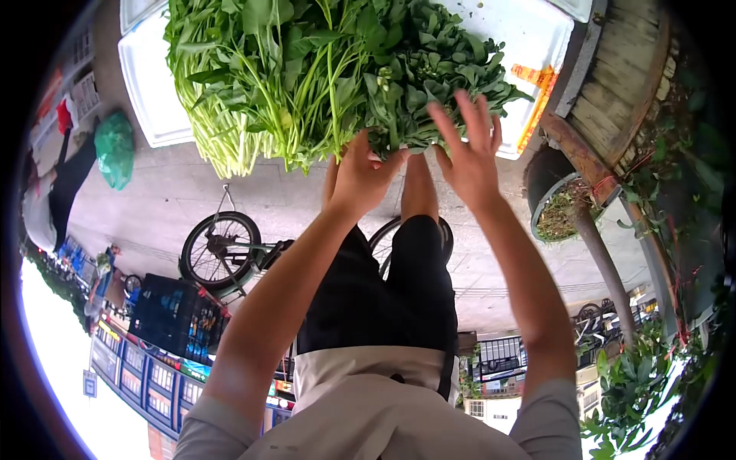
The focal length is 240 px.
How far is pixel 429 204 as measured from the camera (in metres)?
0.64

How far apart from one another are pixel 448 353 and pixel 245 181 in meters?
1.21

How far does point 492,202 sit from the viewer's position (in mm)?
341

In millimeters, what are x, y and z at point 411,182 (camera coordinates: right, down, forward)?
(104, -153, 731)

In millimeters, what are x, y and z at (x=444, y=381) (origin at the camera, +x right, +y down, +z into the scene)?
(132, 299, 389)

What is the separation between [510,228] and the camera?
0.33m

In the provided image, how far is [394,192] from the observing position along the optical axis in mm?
1143

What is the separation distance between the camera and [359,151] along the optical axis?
0.33 meters

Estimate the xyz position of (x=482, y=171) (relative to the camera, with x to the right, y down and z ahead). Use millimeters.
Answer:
(160, -92, 331)

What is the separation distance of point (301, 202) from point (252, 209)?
36.7cm

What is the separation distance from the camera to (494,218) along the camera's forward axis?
0.34m

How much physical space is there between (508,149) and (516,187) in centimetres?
62.6

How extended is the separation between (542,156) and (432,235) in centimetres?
71.9

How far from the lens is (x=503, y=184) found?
1031mm

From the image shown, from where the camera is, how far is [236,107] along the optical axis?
0.29 meters

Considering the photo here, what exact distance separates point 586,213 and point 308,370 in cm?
116.1

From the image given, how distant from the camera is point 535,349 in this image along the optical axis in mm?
259

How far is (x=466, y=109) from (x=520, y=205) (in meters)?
1.10
